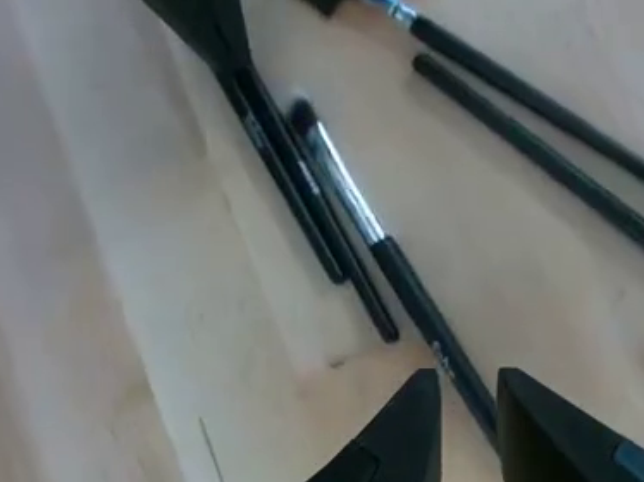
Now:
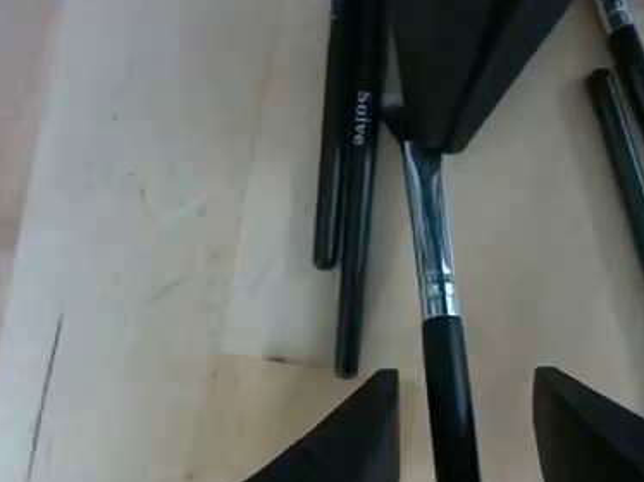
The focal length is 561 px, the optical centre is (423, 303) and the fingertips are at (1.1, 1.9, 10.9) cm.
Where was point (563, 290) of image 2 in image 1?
[496, 213]
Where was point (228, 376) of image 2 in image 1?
[315, 389]
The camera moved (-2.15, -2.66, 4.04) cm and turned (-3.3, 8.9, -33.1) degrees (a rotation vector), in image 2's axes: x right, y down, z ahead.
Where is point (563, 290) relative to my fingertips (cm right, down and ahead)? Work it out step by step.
Same point in image 1: (496, 213)
Lens distortion: small
Without the rotation = (496, 213) rotated by (3.3, -8.9, 33.1) degrees = (459, 213)
Parallax in x = 459 - 563 = -104 px
Pixels from centre = 459 - 423 = 36 px
Depth = (focal length × move right - pixels from centre × move ahead) / parallax = (561 × (-2.15) - 36 × 4.04) / (-104) = (-1206.15 - 145.44) / (-104) = -1351.59 / (-104) = 13.0 cm
Right of the camera = (x - centre x) × depth / focal length = (563 - 423) × 13.0 / 561 = 3.2 cm
Down from the camera = (y - centre y) × depth / focal length = (290 - 303) × 13.0 / 561 = -0.3 cm
From the fingertips = (right, down, depth) - fingertips = (3.2, -0.3, 13.0) - (1.1, 1.9, 10.9) = (2.1, -2.2, 2.1) cm
Would the fingertips close on that exact spot? no
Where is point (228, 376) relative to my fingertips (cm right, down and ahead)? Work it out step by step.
Same point in image 1: (315, 389)
Lens distortion: small
Without the rotation = (315, 389) rotated by (3.3, -8.9, 33.1) degrees = (204, 260)
Parallax in y = 260 - 376 = -116 px
Pixels from centre = 260 - 303 = -43 px
Depth = (focal length × move down - pixels from centre × move ahead) / parallax = (561 × (-2.66) - (-43) × 4.04) / (-116) = (-1492.26 - (-173.72)) / (-116) = -1318.54 / (-116) = 11.4 cm
Right of the camera = (x - centre x) × depth / focal length = (228 - 423) × 11.4 / 561 = -4.0 cm
Down from the camera = (y - centre y) × depth / focal length = (376 - 303) × 11.4 / 561 = 1.5 cm
From the fingertips = (right, down, depth) - fingertips = (-4.0, 1.5, 11.4) - (1.1, 1.9, 10.9) = (-5.1, -0.4, 0.5) cm
Would the fingertips close on that exact spot? no
